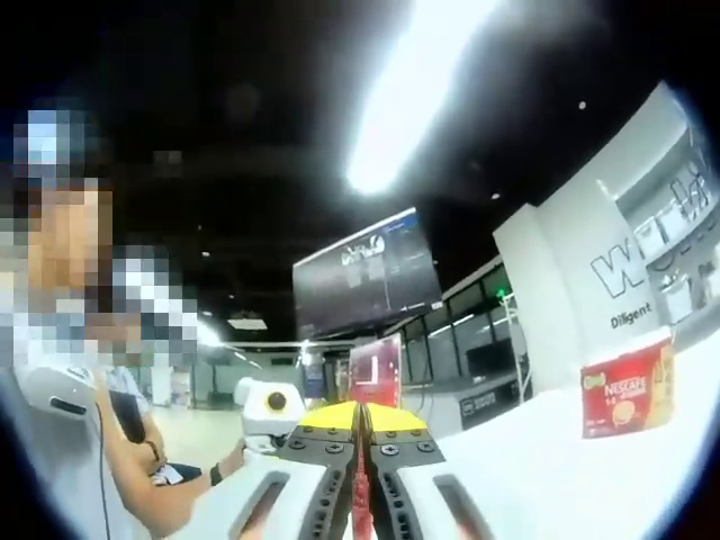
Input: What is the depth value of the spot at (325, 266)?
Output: about 92.8 centimetres
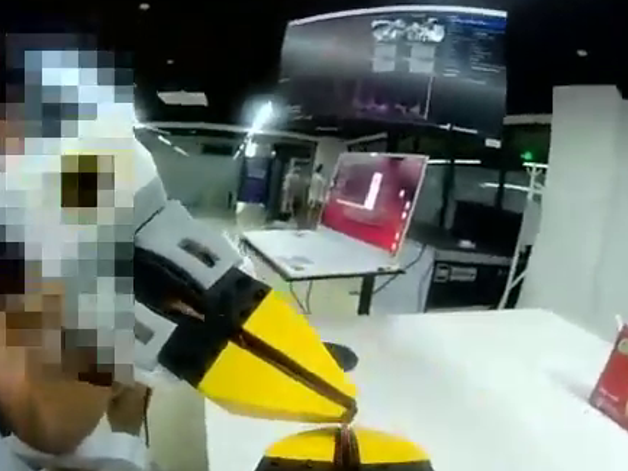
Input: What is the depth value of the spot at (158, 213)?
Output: about 14.2 centimetres
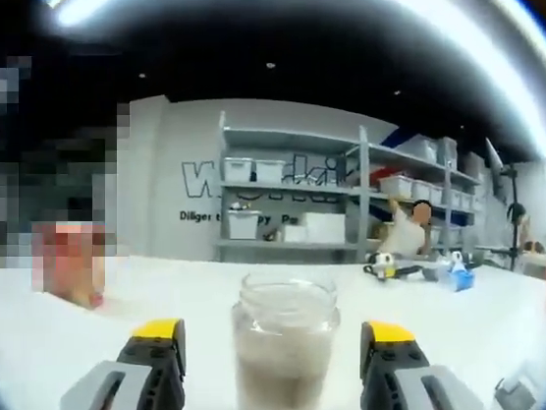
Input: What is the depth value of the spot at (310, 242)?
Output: about 197.8 centimetres
